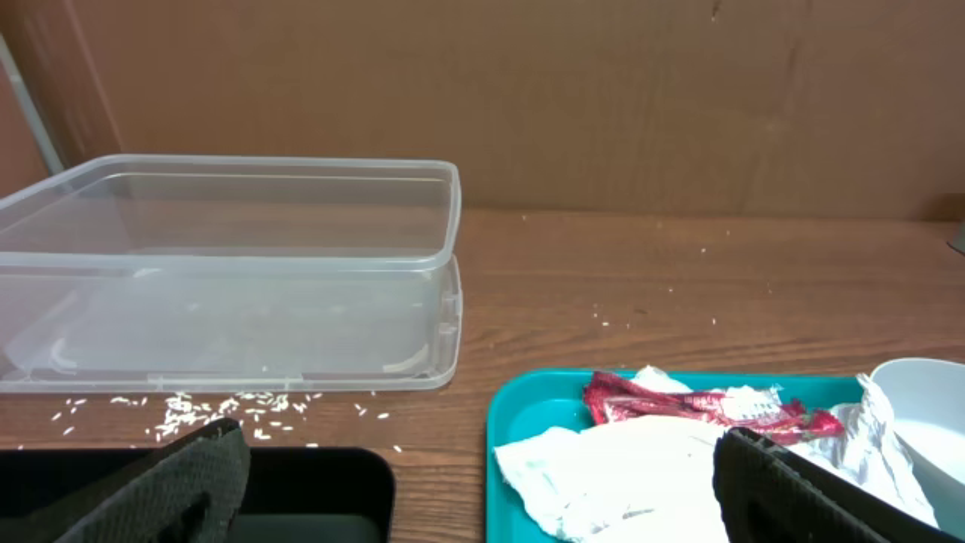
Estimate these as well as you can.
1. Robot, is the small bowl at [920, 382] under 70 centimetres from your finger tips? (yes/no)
Yes.
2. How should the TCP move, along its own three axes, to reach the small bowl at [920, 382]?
Right by 27.8 centimetres; down by 12.6 centimetres; forward by 17.7 centimetres.
